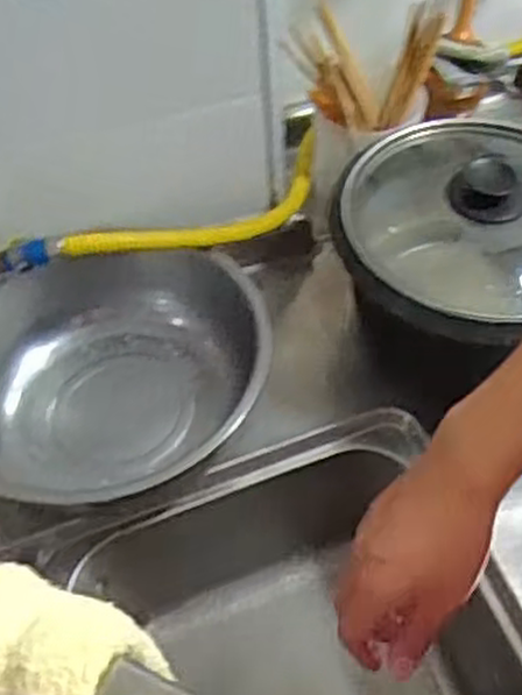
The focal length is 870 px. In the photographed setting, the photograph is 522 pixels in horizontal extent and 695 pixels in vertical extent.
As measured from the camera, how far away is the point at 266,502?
82.9cm

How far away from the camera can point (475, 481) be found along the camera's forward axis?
47.5 centimetres

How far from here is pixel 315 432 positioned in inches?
31.81

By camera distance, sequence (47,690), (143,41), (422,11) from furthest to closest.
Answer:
(422,11) → (143,41) → (47,690)

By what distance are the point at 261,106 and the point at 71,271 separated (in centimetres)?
23.9

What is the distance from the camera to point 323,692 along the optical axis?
885mm

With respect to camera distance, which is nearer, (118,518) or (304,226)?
(118,518)

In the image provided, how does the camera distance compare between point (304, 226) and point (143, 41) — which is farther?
point (304, 226)

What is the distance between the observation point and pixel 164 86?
76.9 centimetres

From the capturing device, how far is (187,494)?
78.7cm

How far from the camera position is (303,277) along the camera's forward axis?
97.6cm

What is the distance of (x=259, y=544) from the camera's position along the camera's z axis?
881 millimetres

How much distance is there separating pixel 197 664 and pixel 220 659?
22 millimetres

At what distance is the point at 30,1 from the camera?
687 millimetres

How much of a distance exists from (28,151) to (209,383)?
27.7 cm

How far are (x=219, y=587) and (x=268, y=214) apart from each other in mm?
375

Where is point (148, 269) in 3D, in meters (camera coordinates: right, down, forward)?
(-0.107, -0.077, 0.854)

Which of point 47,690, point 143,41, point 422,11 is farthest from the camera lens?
point 422,11

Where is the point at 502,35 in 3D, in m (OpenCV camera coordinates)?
(0.304, -0.394, 1.035)

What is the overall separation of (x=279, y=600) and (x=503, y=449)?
1.605ft

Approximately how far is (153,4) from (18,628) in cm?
50.5

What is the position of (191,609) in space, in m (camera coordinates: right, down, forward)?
(-0.064, 0.254, 0.893)
